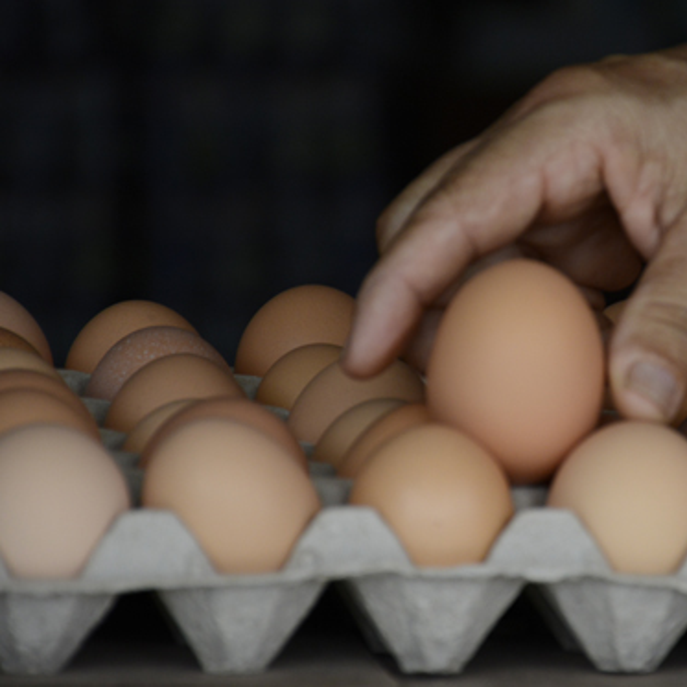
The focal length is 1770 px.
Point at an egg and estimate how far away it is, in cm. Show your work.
Location: (518, 367)
Opposite edges: (509, 260), (529, 481)
Size in the image = √((529 - 509)² + (481 - 260)²) = 222 px
Actual size ≈ 5.7 cm
Depth = focal length · actual size / size in the image = 1770 · 5.7 / 222 = 45.4 cm
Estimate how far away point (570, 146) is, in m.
0.515
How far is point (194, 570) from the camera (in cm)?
40.1
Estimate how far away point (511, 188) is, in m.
0.509
